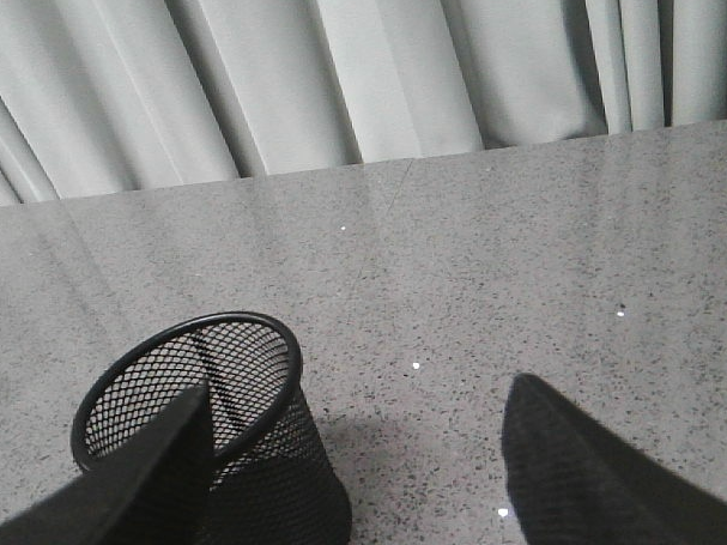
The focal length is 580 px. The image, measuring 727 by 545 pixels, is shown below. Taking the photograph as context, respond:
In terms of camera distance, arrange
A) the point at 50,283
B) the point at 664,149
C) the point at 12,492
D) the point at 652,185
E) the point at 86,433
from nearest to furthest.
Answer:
the point at 86,433
the point at 12,492
the point at 652,185
the point at 664,149
the point at 50,283

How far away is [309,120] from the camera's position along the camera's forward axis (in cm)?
64.6

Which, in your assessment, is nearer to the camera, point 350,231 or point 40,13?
point 350,231

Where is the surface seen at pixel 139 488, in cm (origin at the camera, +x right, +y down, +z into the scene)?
(-2.9, 2.8, 7.8)

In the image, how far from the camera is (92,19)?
2.170ft

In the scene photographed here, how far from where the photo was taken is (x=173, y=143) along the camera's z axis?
689 millimetres

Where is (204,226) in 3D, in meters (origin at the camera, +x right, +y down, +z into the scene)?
(-0.165, -0.047, 0.607)

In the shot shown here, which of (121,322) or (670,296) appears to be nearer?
(670,296)

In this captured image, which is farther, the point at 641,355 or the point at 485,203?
the point at 485,203

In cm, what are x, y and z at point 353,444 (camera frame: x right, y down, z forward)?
(-0.5, 9.2, 31.5)

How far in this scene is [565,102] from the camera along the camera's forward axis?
0.60m

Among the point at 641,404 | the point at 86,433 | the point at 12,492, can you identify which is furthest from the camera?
the point at 12,492

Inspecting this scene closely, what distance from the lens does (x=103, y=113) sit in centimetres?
73.5

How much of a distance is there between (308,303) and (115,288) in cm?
20.9

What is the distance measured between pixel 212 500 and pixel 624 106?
55.8cm

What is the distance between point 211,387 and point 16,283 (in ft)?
1.41

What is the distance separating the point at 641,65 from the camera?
1.727 ft

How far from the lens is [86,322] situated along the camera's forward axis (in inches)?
19.56

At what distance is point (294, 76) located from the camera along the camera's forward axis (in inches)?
24.38

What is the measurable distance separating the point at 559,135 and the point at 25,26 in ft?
1.98

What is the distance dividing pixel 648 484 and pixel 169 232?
59.3 cm

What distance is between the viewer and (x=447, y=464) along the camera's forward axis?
0.952ft

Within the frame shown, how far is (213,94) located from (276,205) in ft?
0.56
